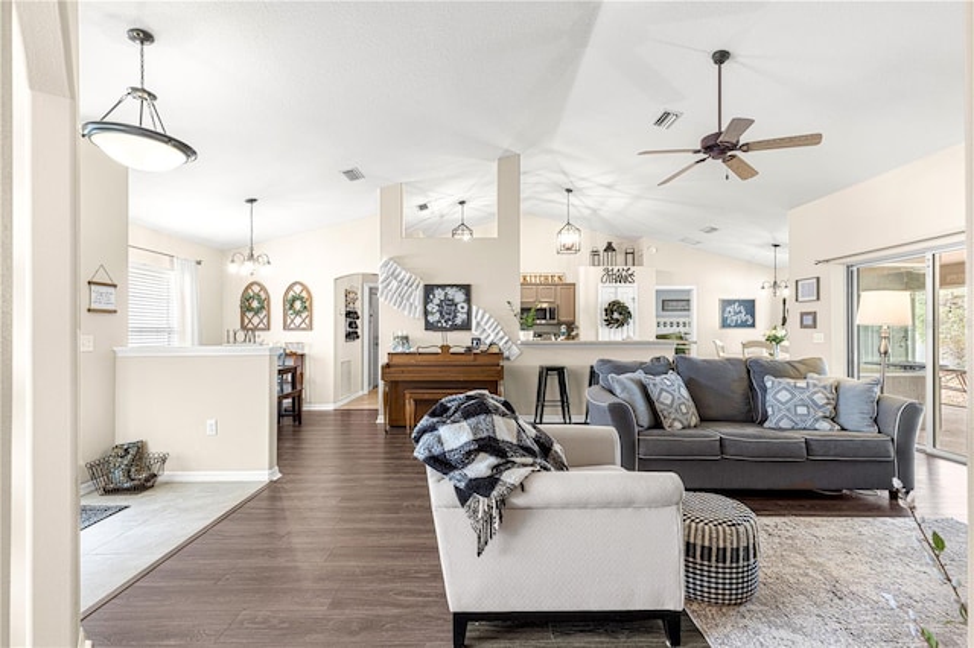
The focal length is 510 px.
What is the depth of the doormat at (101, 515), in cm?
318.8
